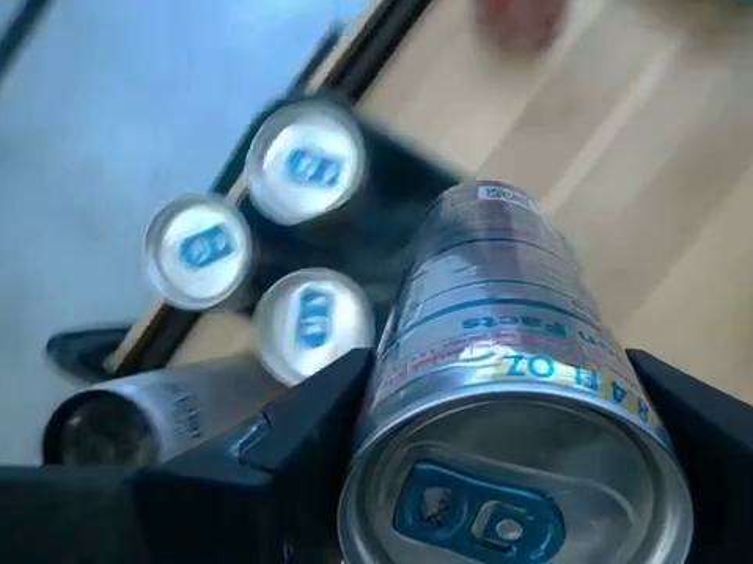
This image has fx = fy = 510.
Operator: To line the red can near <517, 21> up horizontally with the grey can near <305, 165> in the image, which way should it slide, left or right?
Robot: left
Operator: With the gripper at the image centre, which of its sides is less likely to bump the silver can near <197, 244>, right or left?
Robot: right
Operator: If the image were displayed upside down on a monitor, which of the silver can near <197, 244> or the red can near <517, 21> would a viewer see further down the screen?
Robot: the red can
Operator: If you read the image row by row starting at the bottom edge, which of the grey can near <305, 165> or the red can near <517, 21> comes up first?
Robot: the grey can
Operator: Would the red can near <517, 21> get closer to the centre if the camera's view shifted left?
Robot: no
